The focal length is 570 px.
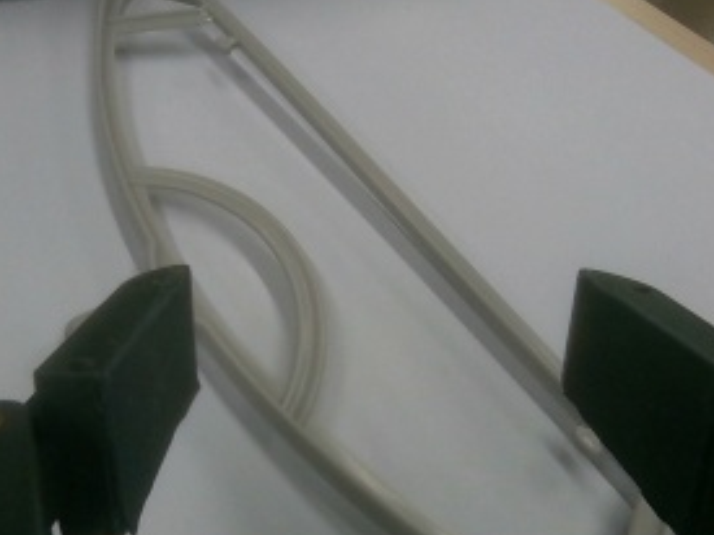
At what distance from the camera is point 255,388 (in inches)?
7.15

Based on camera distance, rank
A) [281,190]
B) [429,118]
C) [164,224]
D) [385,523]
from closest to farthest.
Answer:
[385,523] → [164,224] → [281,190] → [429,118]

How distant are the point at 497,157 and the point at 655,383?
0.714 ft

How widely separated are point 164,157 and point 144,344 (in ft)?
0.594

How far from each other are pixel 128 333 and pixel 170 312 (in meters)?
0.013

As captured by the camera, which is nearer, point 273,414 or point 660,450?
point 660,450

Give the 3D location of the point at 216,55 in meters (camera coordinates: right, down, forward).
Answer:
(-0.074, -0.112, 0.293)

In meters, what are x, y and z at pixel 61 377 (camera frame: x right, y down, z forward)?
(-0.036, 0.013, 0.066)

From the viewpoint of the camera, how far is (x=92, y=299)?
19.1 centimetres

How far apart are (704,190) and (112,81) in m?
0.303

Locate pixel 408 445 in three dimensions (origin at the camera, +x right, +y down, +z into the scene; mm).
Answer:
(16, 57, 183)

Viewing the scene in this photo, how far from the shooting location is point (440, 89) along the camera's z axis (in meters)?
0.314

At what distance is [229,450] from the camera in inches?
6.70

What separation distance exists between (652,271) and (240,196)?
0.601ft

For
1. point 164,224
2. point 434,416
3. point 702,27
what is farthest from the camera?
point 702,27

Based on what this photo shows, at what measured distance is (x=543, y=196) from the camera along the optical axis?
0.274 meters

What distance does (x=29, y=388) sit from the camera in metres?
0.168

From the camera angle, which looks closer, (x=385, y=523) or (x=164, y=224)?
(x=385, y=523)

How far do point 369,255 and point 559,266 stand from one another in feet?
0.273

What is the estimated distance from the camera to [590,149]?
0.305 m

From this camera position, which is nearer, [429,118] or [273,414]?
[273,414]

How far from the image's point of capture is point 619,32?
1.311 feet

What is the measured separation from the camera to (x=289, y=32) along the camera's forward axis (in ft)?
1.052
